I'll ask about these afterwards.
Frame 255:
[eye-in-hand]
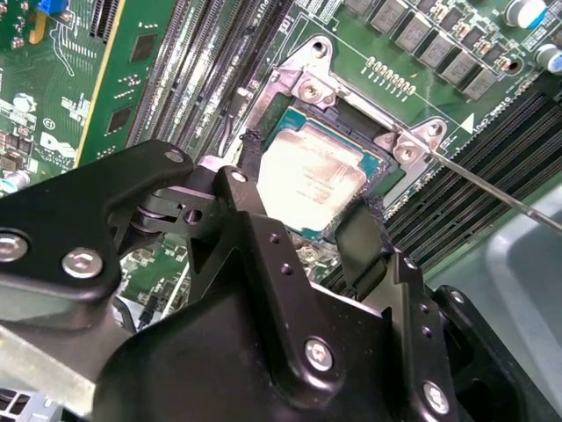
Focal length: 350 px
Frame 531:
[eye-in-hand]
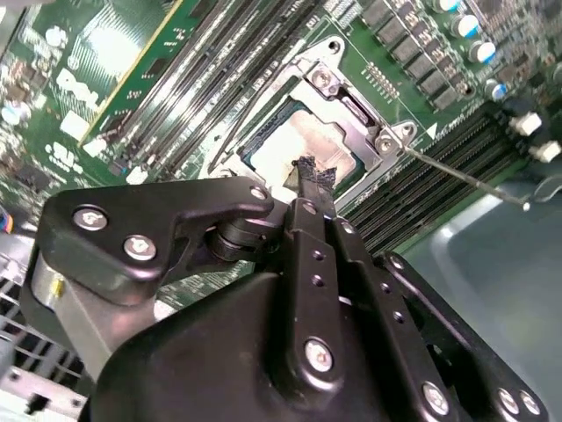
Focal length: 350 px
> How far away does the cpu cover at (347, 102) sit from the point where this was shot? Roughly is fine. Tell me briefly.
About 164 mm from the camera.
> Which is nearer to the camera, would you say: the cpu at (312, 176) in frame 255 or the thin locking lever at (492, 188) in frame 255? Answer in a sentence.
The closer one is the thin locking lever.
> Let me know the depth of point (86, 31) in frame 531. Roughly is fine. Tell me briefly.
Depth: 153 mm.
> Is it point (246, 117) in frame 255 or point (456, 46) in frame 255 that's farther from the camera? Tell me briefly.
Probably point (246, 117) in frame 255.
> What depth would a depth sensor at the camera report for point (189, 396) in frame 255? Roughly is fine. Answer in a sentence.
Point (189, 396) in frame 255 sits about 52 mm away.
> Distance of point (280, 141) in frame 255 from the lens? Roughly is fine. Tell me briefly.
Maybe 139 mm.
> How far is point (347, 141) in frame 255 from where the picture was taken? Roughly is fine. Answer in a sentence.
That's 138 mm.
